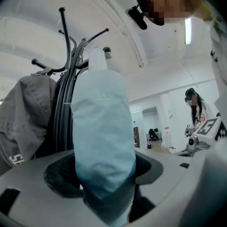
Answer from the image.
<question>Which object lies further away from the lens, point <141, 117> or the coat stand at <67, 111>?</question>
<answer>Farther: point <141, 117></answer>
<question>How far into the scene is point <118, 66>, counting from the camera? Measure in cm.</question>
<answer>Maybe 237.9 cm.</answer>
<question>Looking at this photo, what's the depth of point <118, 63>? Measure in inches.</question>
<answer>Roughly 87.5 in.</answer>
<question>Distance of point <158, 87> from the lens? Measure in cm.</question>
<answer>Its depth is about 199.9 cm.</answer>
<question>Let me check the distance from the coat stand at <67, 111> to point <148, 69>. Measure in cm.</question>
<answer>Somewhere around 308.4 cm.</answer>
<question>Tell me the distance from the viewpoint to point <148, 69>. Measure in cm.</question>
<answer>223.5 cm from the camera.</answer>
